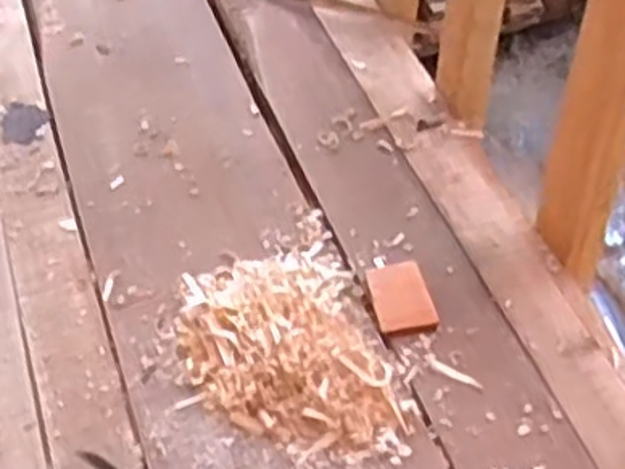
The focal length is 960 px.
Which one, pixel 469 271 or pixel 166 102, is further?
pixel 166 102

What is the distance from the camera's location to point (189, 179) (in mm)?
847

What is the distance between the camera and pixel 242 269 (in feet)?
2.50

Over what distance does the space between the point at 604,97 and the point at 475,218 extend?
0.16 metres

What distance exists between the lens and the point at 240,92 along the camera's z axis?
3.095 ft

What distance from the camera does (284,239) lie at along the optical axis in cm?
80.2

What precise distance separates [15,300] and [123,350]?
0.10m

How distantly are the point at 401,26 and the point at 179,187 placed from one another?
328 mm

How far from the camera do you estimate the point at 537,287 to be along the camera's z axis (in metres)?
0.78

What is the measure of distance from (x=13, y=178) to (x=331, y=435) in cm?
38.6

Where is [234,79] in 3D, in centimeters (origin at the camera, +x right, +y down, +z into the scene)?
(-7.9, -15.3, 95.7)

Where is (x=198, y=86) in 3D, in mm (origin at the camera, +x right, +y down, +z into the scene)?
(-114, -146, 949)

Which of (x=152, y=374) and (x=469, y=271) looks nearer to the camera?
(x=152, y=374)

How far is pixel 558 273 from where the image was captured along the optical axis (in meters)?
0.79

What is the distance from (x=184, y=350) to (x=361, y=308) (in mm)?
141

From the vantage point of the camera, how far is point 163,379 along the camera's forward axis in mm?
696

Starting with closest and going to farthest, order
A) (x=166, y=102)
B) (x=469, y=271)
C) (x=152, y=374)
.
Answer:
(x=152, y=374) < (x=469, y=271) < (x=166, y=102)

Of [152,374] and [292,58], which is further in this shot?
[292,58]

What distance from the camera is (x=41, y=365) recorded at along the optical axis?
0.71 meters

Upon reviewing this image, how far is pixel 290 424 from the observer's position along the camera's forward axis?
669 millimetres

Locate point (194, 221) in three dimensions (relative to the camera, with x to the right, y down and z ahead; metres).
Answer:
(-0.102, -0.011, 0.812)

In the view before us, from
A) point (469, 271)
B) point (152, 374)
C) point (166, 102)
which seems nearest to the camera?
point (152, 374)

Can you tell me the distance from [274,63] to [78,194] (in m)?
0.25
